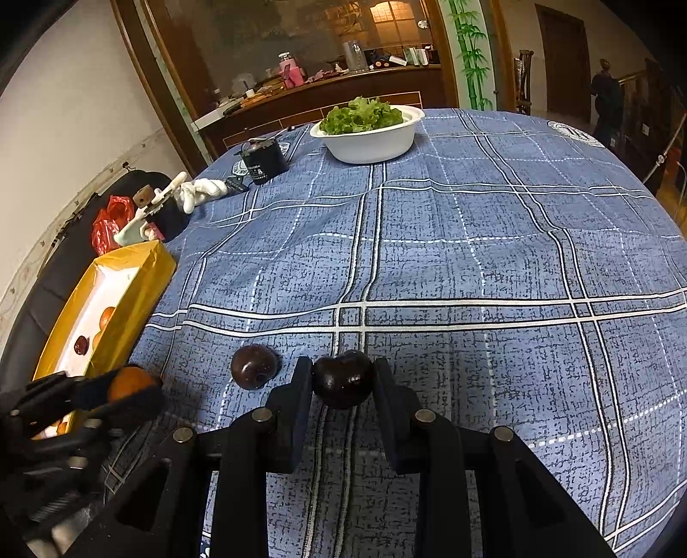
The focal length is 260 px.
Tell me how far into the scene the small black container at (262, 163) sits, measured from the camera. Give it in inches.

~12.8 in

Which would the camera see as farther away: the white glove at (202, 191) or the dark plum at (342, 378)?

the white glove

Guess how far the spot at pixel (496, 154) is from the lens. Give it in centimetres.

~25.0 cm

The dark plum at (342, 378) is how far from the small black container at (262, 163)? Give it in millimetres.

~327 mm

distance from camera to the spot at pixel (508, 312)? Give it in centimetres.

~13.2 cm

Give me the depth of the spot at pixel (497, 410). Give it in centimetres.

~10.2 cm

